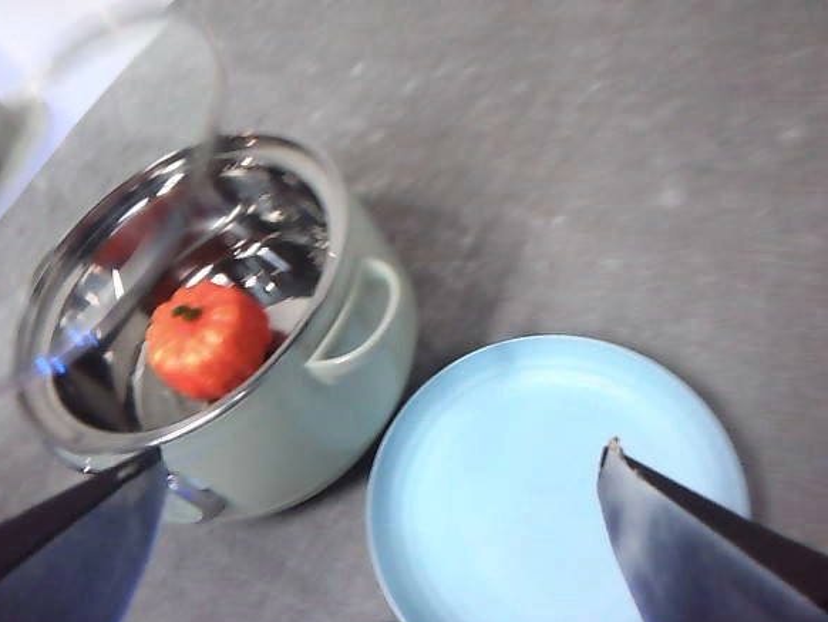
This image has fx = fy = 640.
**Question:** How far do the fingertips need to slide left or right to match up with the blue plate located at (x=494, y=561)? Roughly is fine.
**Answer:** 0.06 m to the right

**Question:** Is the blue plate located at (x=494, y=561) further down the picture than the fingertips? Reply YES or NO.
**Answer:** YES

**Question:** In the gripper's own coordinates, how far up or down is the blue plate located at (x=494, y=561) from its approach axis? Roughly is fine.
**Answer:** 0.17 m down

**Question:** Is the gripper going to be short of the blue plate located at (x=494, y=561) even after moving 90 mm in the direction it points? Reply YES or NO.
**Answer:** YES

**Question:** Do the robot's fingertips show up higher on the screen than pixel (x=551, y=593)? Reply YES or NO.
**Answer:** YES

